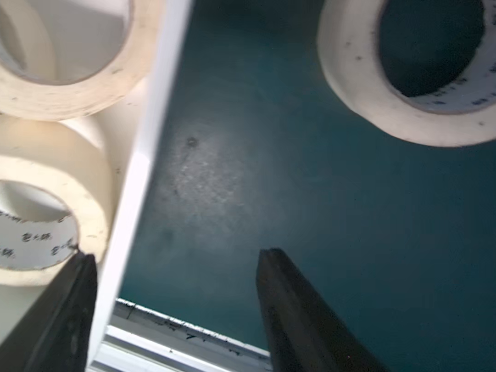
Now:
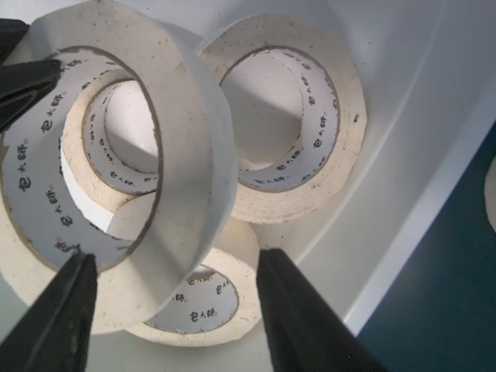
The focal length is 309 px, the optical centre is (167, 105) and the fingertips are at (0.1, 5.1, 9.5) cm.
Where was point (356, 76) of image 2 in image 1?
out of view
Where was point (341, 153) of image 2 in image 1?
[140, 31]
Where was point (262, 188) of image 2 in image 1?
[53, 82]
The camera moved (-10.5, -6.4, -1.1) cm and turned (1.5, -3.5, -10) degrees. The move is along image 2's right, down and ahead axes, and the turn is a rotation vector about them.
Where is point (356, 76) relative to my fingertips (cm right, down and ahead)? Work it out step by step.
Match in image 1: out of view, so can't triangulate
Depth ≈ 18.9 cm
Right of the camera = (x - centre x) * depth / focal length = (356 - 167) * 18.9 / 309 = 11.6 cm
Down from the camera = (y - centre y) * depth / focal length = (76 - 105) * 18.9 / 309 = -1.8 cm
From the fingertips = (right, down, depth) - fingertips = (11.6, -1.8, 18.9) - (0.1, 5.1, 9.5) = (11.5, -6.9, 9.4) cm
Is that point where the fingertips would close? no
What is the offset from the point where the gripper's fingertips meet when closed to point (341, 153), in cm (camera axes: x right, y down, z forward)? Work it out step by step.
Match in image 1: (140, 31)
Lens distortion: small
Corrected for the turn = (140, 31) rotated by (-1.5, 3.5, 10) degrees = (171, 38)
Parallax in x = 171 - 341 = -170 px
Pixels from centre = 171 - 167 = 4 px
Depth = (focal length * move right - pixels from centre * move ahead) / parallax = (309 * (-10.5) - 4 * (-1.1)) / (-170) = (-3244.5 - (-4.4)) / (-170) = -3240.1 / (-170) = 19.1 cm
Right of the camera ≈ 10.8 cm
Down from the camera ≈ 2.8 cm
From the fingertips = (right, down, depth) - fingertips = (10.8, 2.8, 19.1) - (0.1, 5.1, 9.5) = (10.7, -2.3, 9.6) cm
Is that point where the fingertips would close? no
